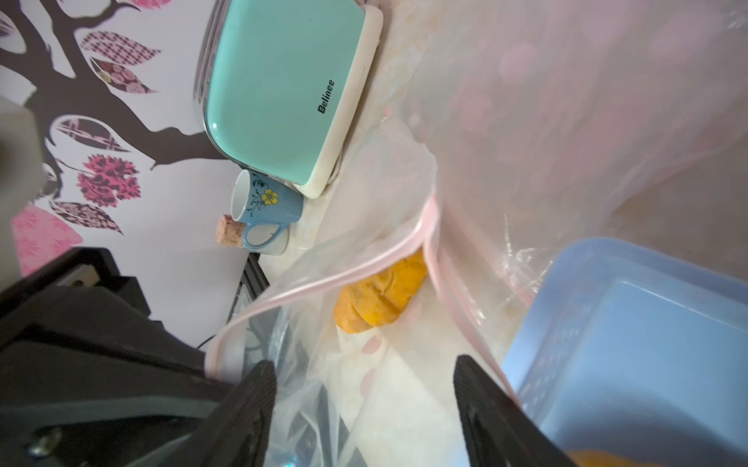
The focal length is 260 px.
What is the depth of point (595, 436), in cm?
16.1
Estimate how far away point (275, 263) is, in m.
0.524
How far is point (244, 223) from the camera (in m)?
0.434
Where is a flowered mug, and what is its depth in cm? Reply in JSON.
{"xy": [266, 203], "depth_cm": 42.0}
